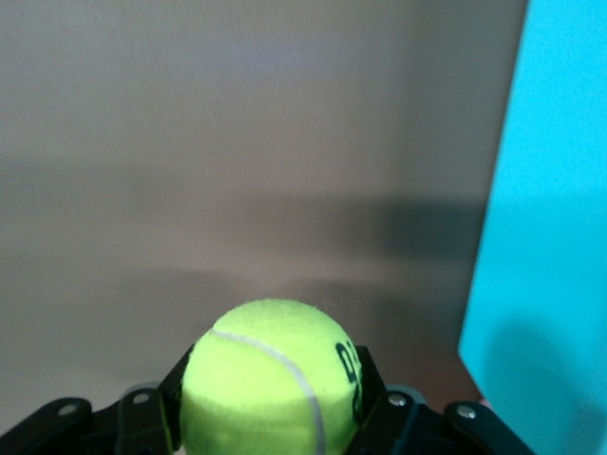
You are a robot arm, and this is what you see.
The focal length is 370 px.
1. The point at [360, 45] — depth (cm)? No need to be exact. Write numbers in words.
Seventeen centimetres.
2. Judging from the image, how far is the point at [360, 45] from the point at [556, 92] (cm)? No need to be exact. Write numbers in words.
Eight centimetres.
3. Which one is more distant from the lens: the point at [524, 399] or the point at [168, 361]?
The point at [168, 361].
4. Does the point at [175, 222] lie beyond 30 centimetres of the camera?
No.
